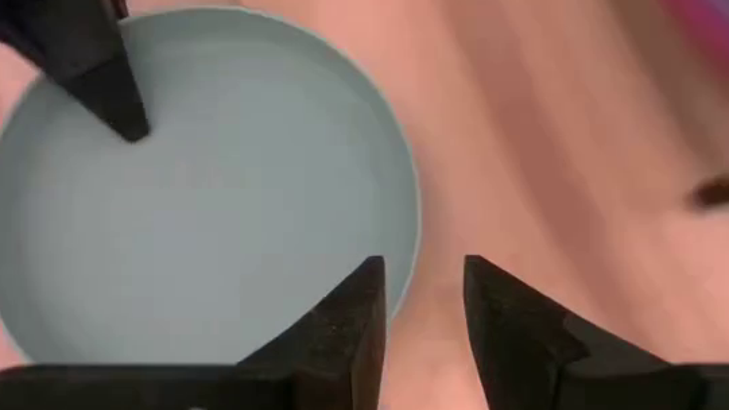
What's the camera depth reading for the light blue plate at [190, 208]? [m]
0.220
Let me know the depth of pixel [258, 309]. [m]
0.216
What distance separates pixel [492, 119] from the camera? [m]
0.225
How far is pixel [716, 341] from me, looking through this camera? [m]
0.190
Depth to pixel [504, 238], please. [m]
0.219
